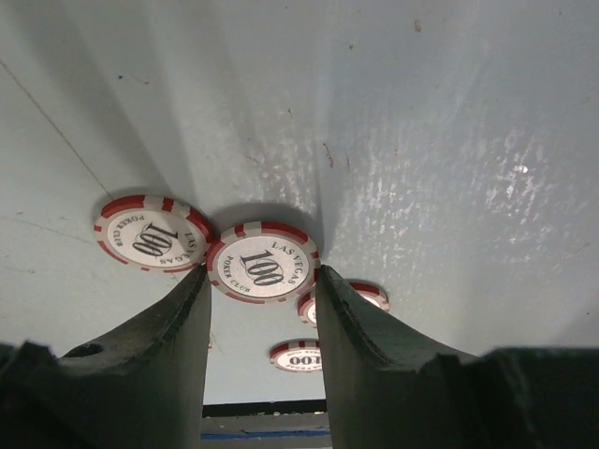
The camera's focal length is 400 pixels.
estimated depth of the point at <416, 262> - 15.6 cm.
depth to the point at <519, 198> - 13.1 cm.
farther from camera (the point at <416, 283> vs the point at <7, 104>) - The point at <416, 283>.
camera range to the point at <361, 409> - 7.4 cm.
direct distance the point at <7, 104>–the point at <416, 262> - 13.9 cm.
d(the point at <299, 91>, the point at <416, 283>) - 10.3 cm.
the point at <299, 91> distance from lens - 9.6 cm.
